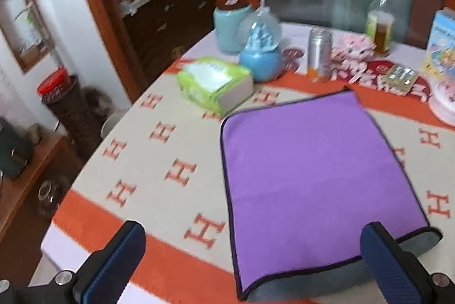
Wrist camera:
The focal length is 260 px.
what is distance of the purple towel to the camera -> 38.7 centimeters.
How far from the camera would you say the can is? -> 49.3 centimeters.
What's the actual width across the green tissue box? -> 14.5 centimeters.
